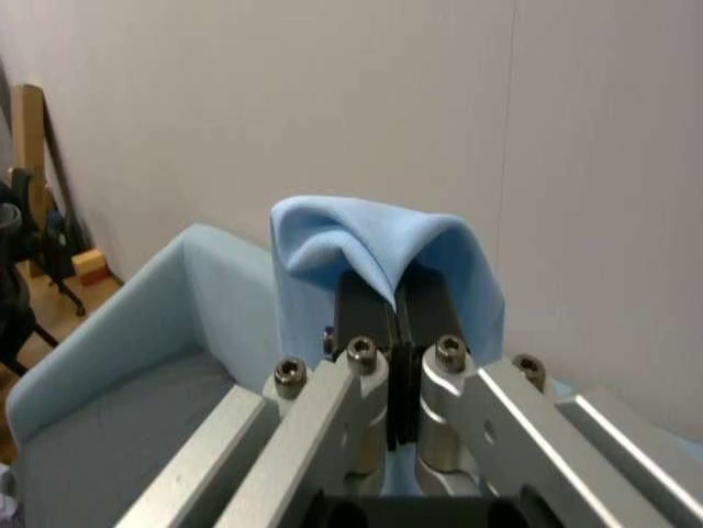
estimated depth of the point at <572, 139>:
0.547 meters
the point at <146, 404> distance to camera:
1.113 meters
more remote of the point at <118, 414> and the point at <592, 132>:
The point at <118, 414>
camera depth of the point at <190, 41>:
1.205 meters
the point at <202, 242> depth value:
1.280 meters
